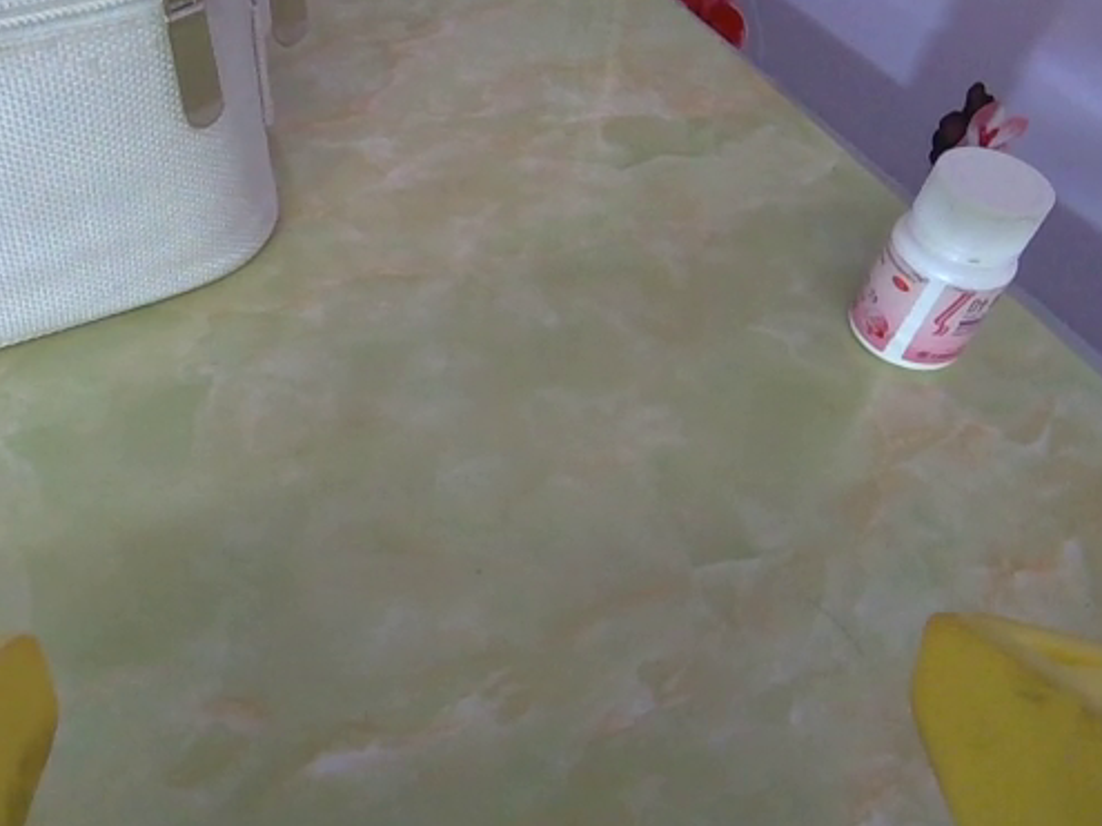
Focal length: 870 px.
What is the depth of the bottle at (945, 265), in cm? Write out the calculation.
Real size ≈ 5.6 cm
Opposite edges: (893, 362), (1007, 155)
Size in pixels = √((1007 - 893)² + (362 - 155)²) = 236 px
Depth = focal length × real size / size in pixels = 870 × 5.6 / 236 = 20.6 cm
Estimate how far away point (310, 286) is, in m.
0.236
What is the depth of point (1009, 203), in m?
0.190
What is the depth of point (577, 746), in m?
0.156
